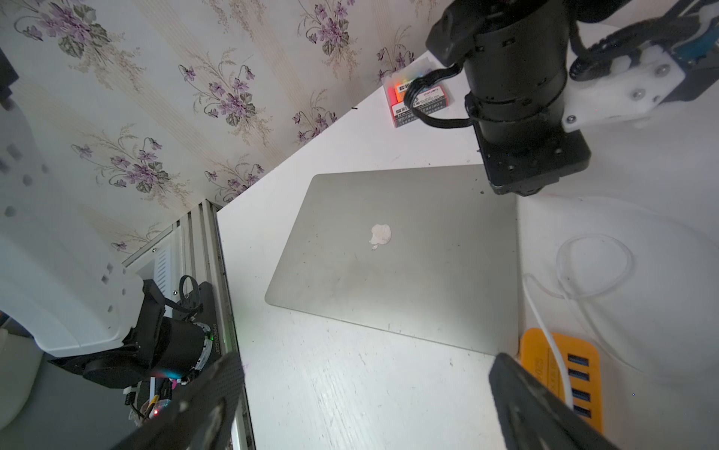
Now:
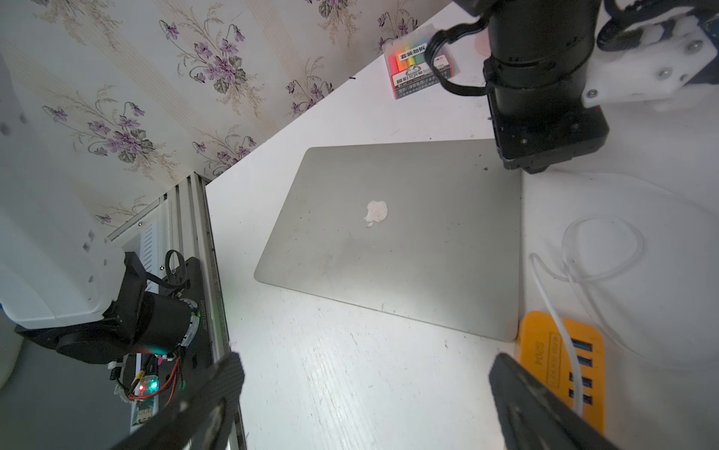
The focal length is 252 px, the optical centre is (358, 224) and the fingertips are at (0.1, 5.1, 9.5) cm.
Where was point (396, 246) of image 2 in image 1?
[400, 267]
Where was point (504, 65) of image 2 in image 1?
[483, 102]
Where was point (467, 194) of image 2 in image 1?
[466, 216]
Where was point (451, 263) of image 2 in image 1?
[452, 283]
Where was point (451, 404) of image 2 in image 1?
[457, 421]
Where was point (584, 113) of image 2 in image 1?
[565, 138]
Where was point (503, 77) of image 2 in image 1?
[484, 111]
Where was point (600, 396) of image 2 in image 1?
[598, 409]
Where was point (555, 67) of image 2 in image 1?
[531, 102]
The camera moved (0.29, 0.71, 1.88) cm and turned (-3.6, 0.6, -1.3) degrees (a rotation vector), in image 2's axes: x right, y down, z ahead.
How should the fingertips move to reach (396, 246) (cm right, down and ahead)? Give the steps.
In image 1: (400, 267)
Lens distortion: small
Without the rotation = (400, 267) rotated by (3.6, -0.6, 1.3) degrees = (396, 252)
Disparity in y = 252 - 246 = 6 px, too small to triangulate
Depth by eye ≈ 29.6 cm
Right of the camera ≈ 4.4 cm
Down from the camera ≈ 2.4 cm
From the fingertips = (right, down, depth) - fingertips = (4.4, 2.4, 29.6) - (0.1, 5.1, 9.5) = (4.3, -2.7, 20.1) cm
Would closing now pinch that exact spot? no
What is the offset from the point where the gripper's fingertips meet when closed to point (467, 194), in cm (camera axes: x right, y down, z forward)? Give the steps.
In image 1: (466, 216)
Lens distortion: small
Without the rotation = (466, 216) rotated by (3.6, -0.6, 1.3) degrees = (464, 203)
Disparity in y = 203 - 194 = 9 px, too small to triangulate
Depth by eye ≈ 29.5 cm
Right of the camera ≈ 12.8 cm
Down from the camera ≈ -3.3 cm
From the fingertips = (right, down, depth) - fingertips = (12.8, -3.3, 29.5) - (0.1, 5.1, 9.5) = (12.7, -8.4, 20.0) cm
Would closing now pinch that exact spot? no
